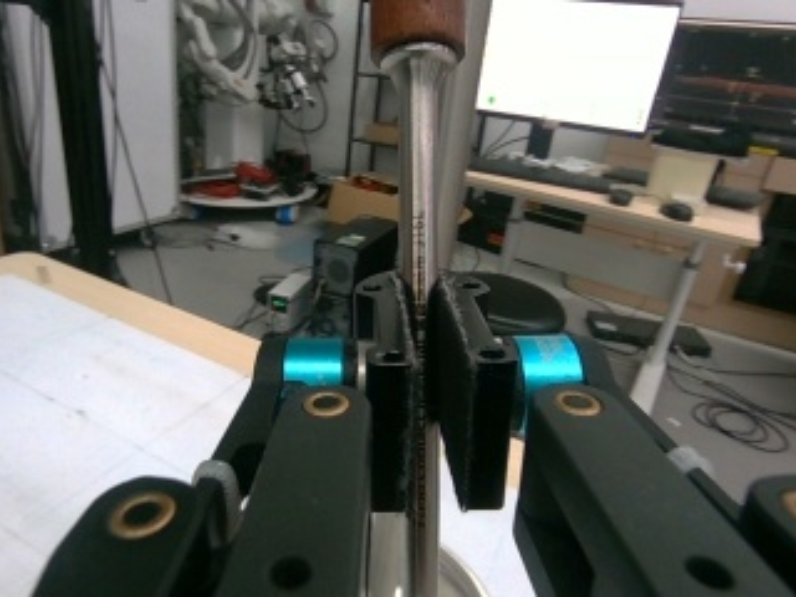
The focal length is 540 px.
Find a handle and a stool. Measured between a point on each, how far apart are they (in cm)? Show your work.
Handle: at (401, 31), depth ~ 10.9 cm
Stool: at (526, 314), depth ~ 120.6 cm
Gap across the image ~ 37.3 cm
Depth gap = 120.6 - 10.9 = 109.7 cm
Total distance = sqrt(gap across the image**2 + depth gap**2) = sqrt(37.3**2 + 109.7**2) = 115.9 cm
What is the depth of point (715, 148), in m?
1.446
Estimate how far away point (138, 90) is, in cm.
234.1
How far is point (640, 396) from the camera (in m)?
1.635
